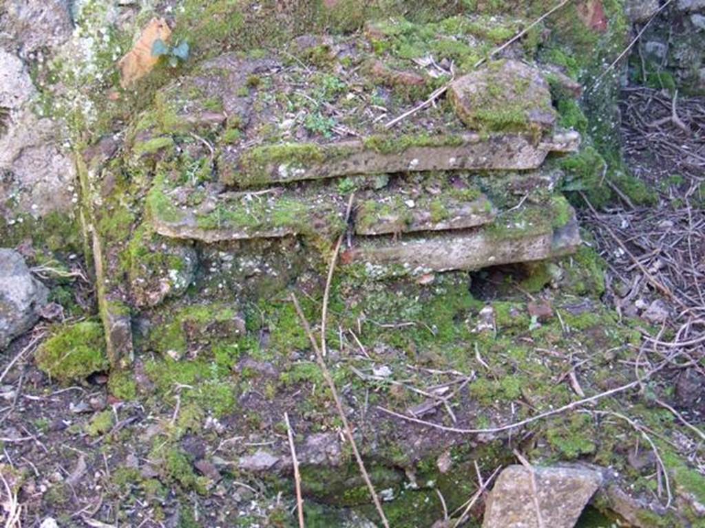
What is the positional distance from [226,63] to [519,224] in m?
1.40

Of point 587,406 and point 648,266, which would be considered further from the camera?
point 648,266

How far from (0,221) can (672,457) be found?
9.10 feet

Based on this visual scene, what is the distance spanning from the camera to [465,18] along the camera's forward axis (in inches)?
157

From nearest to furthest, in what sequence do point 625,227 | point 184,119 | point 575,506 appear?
point 575,506 → point 184,119 → point 625,227

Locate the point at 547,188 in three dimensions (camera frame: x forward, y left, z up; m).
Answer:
(3.66, -0.81, 0.31)

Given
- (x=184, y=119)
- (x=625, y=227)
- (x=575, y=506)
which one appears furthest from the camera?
(x=625, y=227)

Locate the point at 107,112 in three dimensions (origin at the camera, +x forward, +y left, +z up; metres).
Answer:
(3.75, 1.03, 0.64)

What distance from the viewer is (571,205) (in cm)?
404

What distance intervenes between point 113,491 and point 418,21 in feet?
7.86

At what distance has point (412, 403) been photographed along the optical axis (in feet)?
10.5

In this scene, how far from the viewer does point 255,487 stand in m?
2.97

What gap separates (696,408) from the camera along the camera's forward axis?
3.36 metres

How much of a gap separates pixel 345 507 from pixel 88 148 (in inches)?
70.6

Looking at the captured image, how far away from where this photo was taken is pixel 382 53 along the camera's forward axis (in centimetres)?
375

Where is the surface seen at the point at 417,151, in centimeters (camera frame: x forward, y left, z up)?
(344, -25, 44)

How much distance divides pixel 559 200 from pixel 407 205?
0.68 meters

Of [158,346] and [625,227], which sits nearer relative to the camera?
[158,346]

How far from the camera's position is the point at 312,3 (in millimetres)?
3852

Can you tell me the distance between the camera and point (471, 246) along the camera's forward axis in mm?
3477

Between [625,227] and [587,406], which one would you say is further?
[625,227]

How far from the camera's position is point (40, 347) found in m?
3.28

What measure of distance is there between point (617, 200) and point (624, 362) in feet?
3.93
